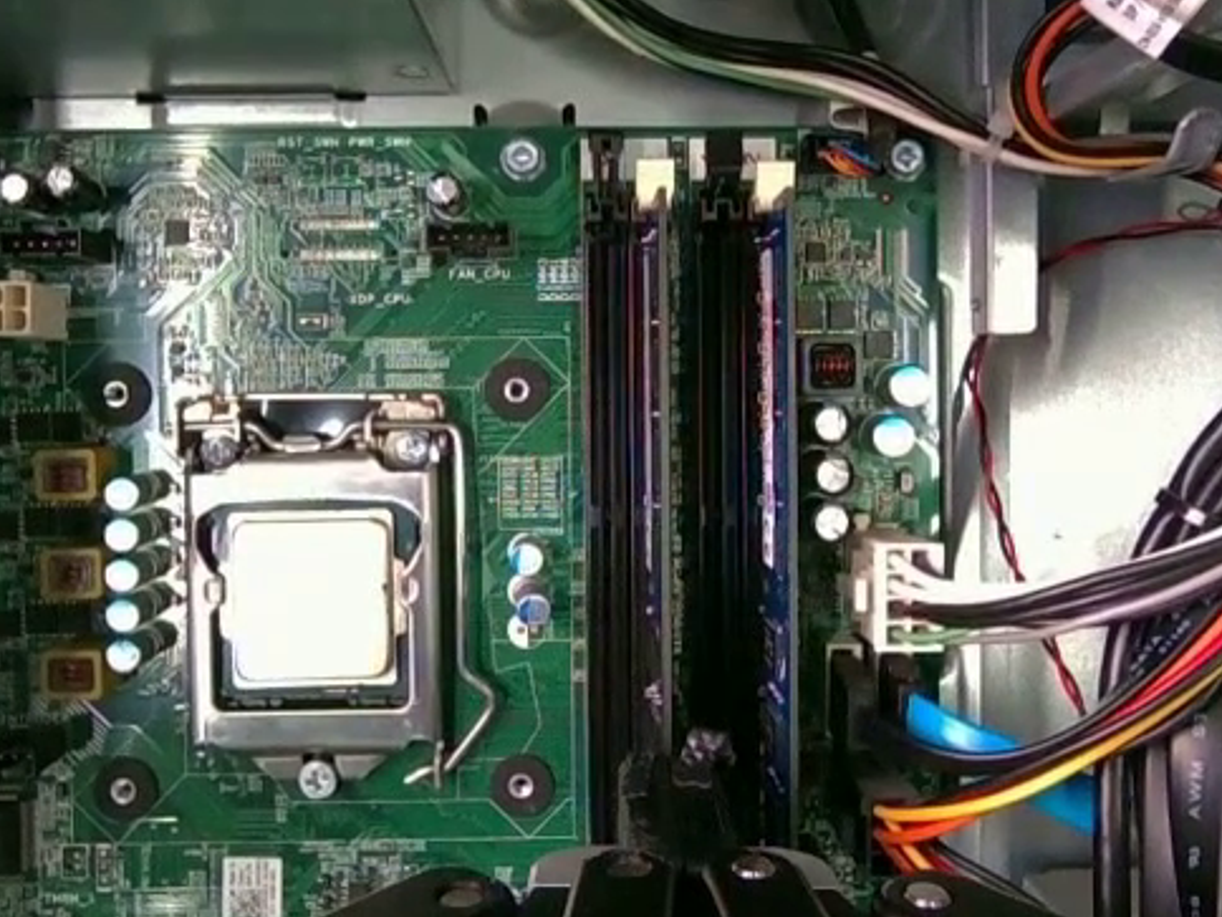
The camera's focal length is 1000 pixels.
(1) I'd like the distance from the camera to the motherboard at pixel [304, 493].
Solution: 18.3 cm
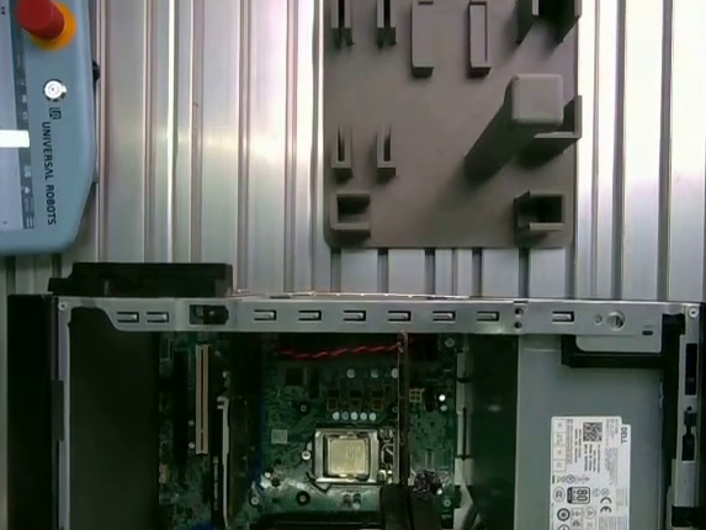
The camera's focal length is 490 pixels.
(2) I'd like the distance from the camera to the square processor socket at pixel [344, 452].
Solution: 39.5 cm
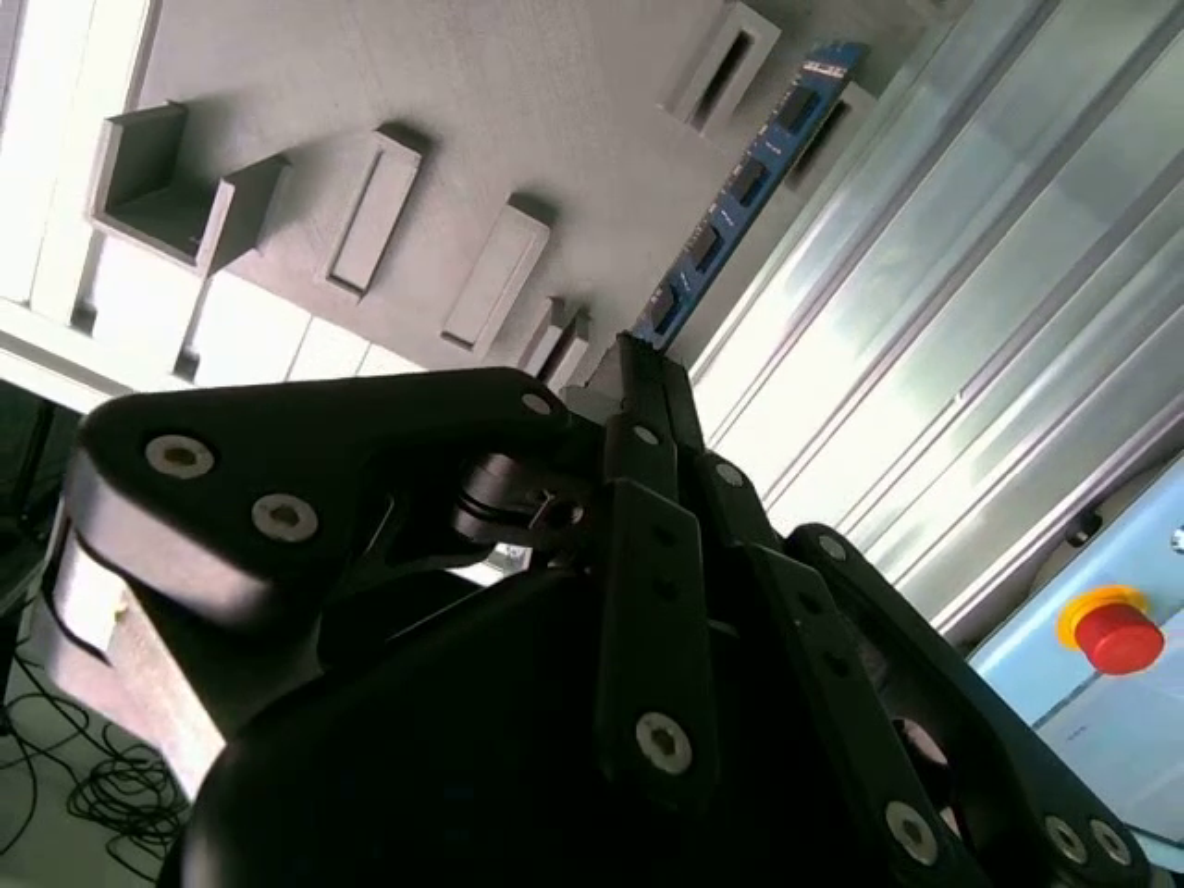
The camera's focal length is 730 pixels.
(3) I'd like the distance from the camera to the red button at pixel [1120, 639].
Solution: 29.2 cm
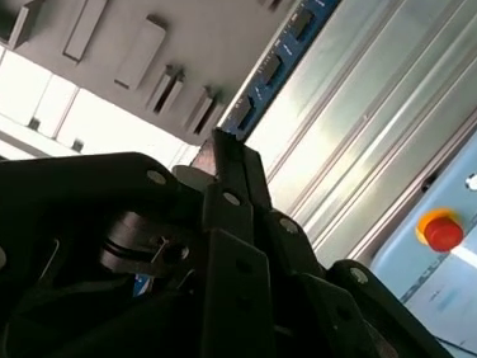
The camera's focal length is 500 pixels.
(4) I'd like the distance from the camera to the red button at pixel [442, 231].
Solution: 41.4 cm
